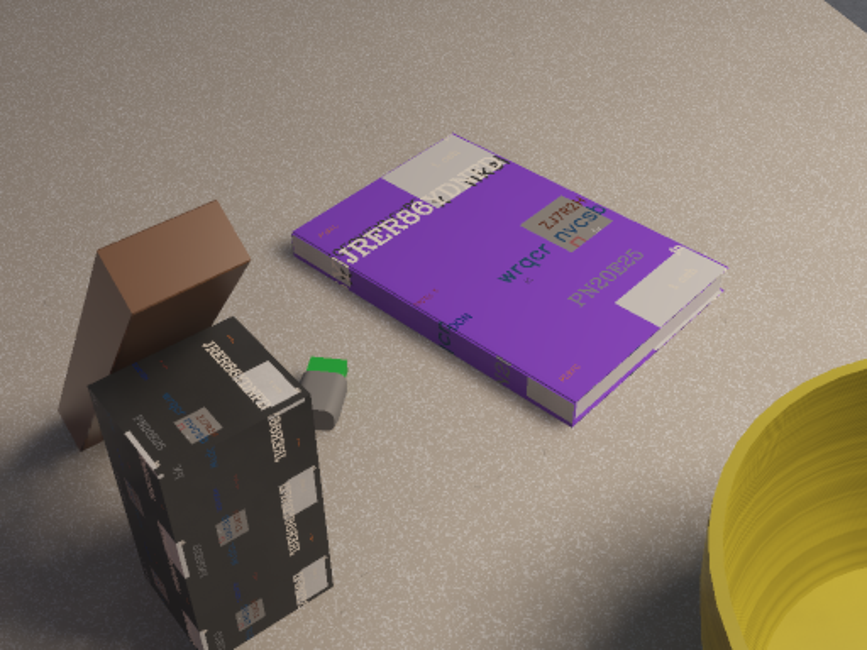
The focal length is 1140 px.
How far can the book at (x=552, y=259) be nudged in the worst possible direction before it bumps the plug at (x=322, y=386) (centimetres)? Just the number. 5.0
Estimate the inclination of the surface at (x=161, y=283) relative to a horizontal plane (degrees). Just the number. 36
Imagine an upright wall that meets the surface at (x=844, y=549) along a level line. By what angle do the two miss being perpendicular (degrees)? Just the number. 55
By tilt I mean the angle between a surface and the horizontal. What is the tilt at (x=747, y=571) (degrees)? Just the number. 67
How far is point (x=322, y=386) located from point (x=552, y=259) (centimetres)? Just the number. 15.5
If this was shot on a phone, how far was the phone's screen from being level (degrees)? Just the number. 48
